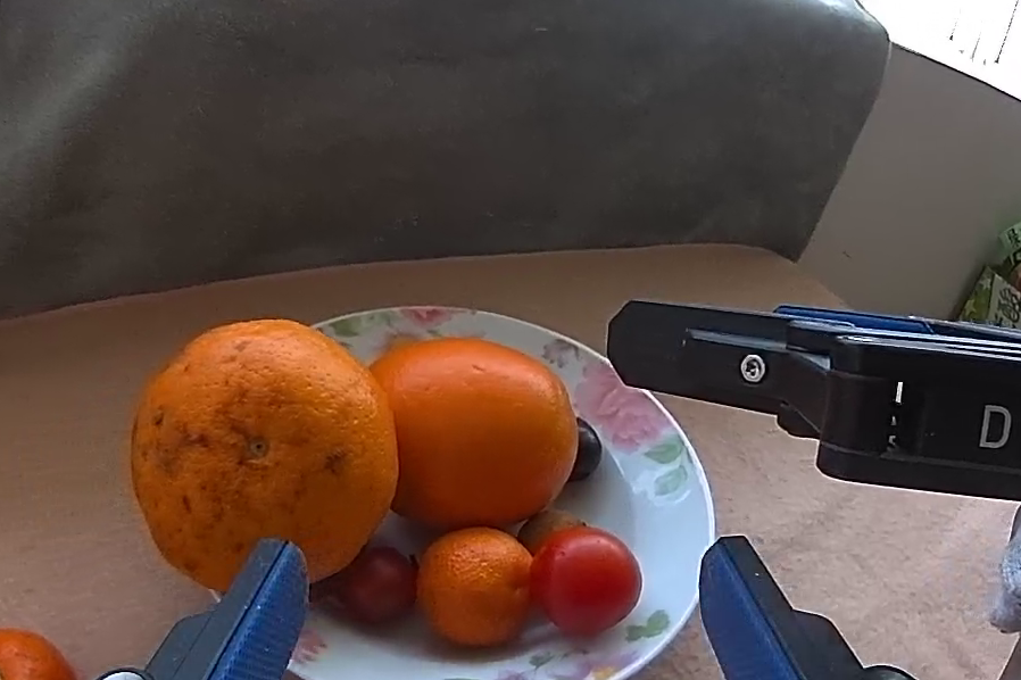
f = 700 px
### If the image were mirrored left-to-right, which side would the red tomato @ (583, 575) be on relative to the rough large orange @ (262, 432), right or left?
Left

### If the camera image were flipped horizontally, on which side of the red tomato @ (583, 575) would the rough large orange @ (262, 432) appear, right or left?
Right

